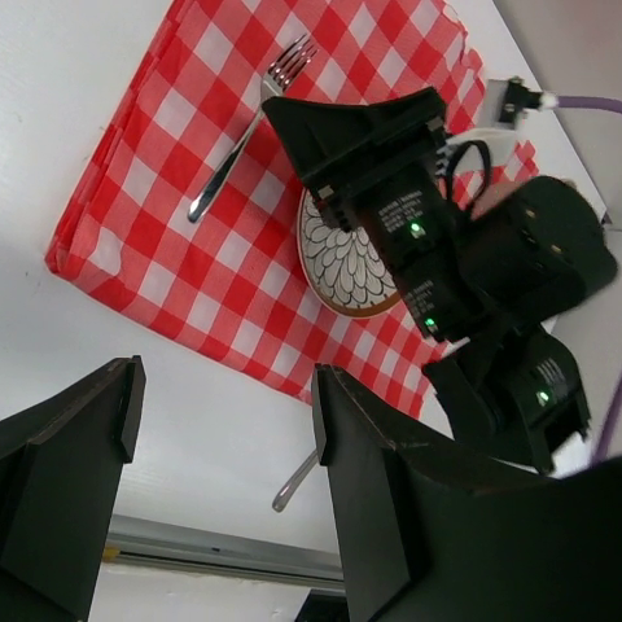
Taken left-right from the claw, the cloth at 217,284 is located 2.2 centimeters left.
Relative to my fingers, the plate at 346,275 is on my right.
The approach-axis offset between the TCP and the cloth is 23.9 centimeters.
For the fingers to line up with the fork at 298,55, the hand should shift 5.2 centimeters right.
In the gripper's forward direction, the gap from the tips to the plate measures 30.3 centimeters.
